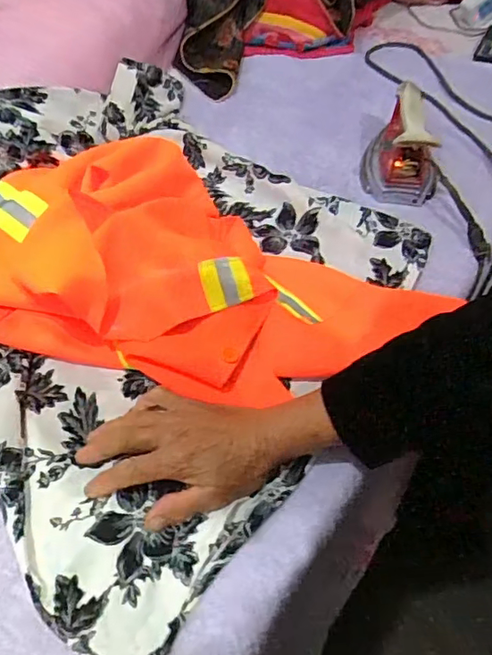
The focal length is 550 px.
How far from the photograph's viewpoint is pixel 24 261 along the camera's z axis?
532 millimetres

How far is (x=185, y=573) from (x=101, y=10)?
31.71 inches

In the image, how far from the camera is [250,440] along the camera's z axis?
0.454 metres

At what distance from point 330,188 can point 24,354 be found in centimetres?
41.1

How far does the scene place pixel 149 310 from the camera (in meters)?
0.528

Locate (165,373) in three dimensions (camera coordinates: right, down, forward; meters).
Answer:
(-0.076, 0.043, 0.519)

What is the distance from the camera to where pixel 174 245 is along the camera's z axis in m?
0.524

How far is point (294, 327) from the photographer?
536mm

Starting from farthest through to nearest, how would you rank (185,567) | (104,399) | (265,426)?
(104,399), (265,426), (185,567)

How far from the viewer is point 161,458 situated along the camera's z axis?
44.7cm

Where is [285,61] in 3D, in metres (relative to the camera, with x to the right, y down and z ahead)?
(0.067, -0.452, 0.904)

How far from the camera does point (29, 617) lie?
1.296ft

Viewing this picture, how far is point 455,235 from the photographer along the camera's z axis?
64.4 cm

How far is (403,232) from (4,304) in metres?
0.445

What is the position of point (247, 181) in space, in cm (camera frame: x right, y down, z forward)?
(0.2, -18.7, 69.0)

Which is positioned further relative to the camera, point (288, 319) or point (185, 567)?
point (288, 319)

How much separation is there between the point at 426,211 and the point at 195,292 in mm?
324

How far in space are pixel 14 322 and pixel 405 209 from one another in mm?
467

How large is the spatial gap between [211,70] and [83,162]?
0.409 meters

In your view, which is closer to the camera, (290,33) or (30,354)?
(30,354)

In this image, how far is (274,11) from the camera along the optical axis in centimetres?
91.9

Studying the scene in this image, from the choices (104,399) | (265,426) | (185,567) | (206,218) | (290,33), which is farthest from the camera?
(290,33)
